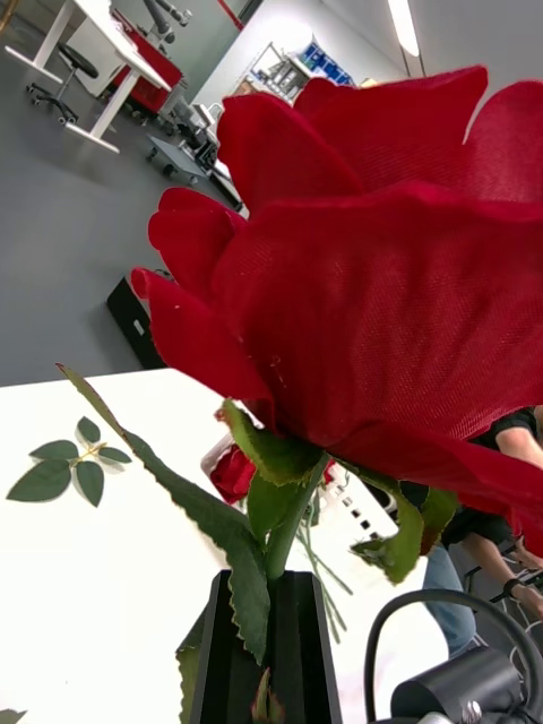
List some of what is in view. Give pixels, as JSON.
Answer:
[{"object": "red rose", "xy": [361, 272]}]

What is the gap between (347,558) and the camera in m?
0.78

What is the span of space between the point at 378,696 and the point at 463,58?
5.59 meters

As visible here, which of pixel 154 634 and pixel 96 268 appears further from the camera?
pixel 96 268

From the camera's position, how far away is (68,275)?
2.24m

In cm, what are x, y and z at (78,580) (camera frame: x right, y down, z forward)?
(-19.1, 22.0, 44.1)

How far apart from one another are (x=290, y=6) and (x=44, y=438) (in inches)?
268.33

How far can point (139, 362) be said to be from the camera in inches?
84.45

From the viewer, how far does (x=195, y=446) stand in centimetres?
72.0

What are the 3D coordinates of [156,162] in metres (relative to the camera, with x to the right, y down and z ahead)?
(-1.273, -2.271, 5.001)

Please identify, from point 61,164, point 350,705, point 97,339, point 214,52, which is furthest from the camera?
point 214,52

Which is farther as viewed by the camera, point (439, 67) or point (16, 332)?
point (439, 67)

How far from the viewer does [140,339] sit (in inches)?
83.92

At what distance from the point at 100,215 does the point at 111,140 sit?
184.1 centimetres

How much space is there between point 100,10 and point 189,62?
84.69 inches

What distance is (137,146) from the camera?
4.90 m

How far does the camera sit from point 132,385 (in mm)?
718

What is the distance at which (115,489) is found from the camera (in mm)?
551
